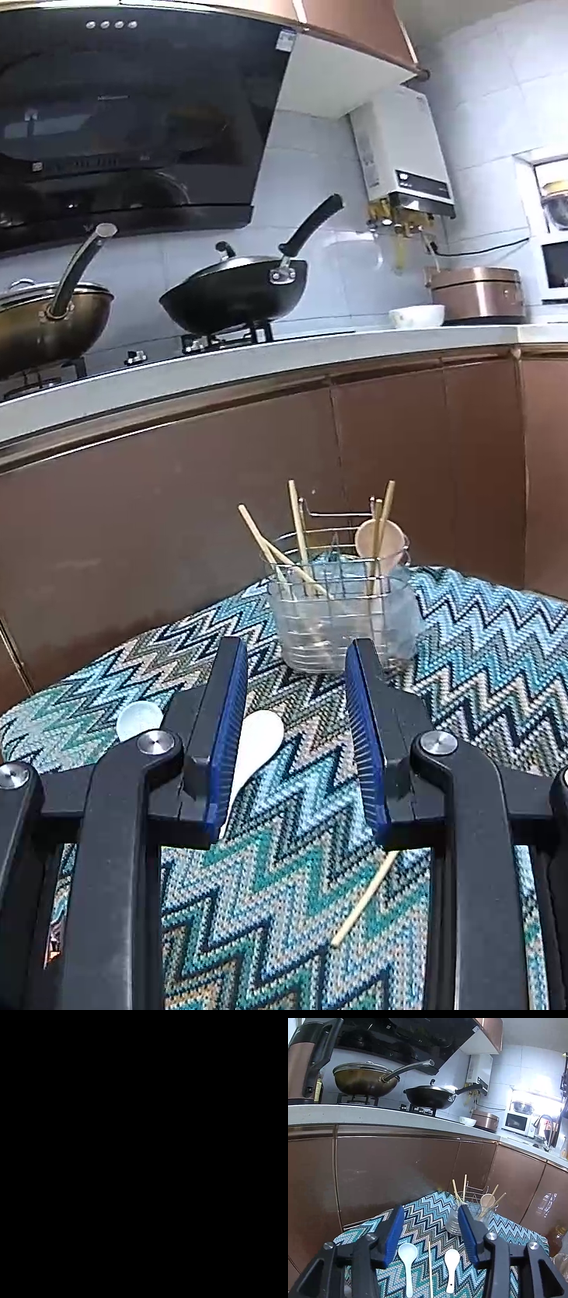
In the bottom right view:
Which is at less depth: pixel [453, 1116] or the zigzag-patterned cloth seen at [423, 1219]?
Answer: The zigzag-patterned cloth seen at [423, 1219]
How much distance separates the camera from pixel [405, 1078]? Give it in centimetres.
Answer: 99.3 centimeters
Need depth of pixel [418, 1138] from the camera. Give it in centimetres.
Answer: 51.9 centimeters
